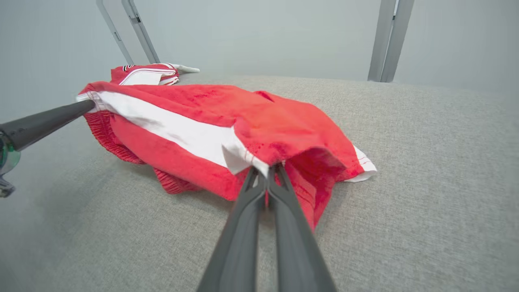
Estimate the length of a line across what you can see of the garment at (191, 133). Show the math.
True size ~ 30.8 cm
Edges: (76, 98), (348, 182)
Size in pixels = sqrt((348 - 76)**2 + (182 - 98)**2) = 285 px
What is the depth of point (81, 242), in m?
0.202
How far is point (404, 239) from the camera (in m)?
0.149
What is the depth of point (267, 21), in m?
0.656
